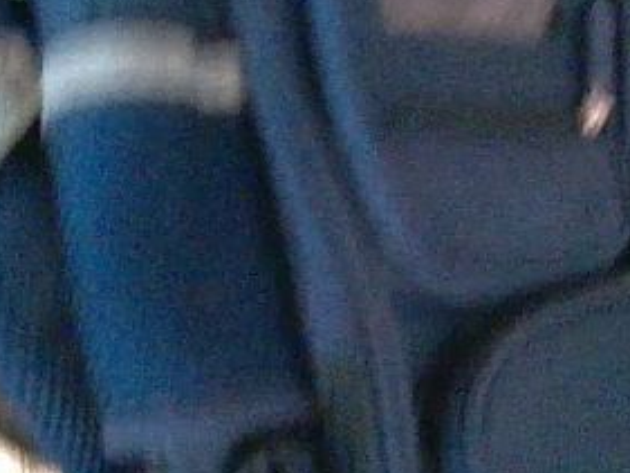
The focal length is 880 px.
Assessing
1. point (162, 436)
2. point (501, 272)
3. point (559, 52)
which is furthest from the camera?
point (559, 52)

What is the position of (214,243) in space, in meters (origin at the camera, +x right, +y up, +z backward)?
(-0.022, -0.001, -0.187)

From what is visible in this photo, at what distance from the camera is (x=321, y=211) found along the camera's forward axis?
0.20 metres

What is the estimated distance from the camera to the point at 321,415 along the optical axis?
20.2 centimetres

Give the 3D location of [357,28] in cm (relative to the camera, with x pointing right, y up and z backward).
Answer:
(1.0, 4.9, -20.7)

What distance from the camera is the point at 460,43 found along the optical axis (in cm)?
24.1

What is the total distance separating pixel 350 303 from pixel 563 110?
0.11m

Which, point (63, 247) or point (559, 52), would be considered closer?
point (63, 247)

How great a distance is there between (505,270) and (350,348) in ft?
0.19

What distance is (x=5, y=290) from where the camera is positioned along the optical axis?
0.18 m

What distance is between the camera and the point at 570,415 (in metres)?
0.24

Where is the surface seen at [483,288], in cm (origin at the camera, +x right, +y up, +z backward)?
(4.4, -1.4, -23.4)

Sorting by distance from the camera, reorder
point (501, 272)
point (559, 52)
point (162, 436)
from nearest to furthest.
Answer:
point (162, 436) → point (501, 272) → point (559, 52)

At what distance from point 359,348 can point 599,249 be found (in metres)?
0.10

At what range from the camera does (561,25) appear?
0.27 meters

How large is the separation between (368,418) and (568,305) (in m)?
0.08

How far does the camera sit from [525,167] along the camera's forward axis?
0.814 feet

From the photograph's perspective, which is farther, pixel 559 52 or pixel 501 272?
pixel 559 52

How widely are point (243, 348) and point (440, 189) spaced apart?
70mm

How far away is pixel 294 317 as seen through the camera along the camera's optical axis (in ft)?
0.66

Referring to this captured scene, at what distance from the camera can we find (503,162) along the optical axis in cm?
24.3

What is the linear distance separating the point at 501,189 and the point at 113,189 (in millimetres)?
112
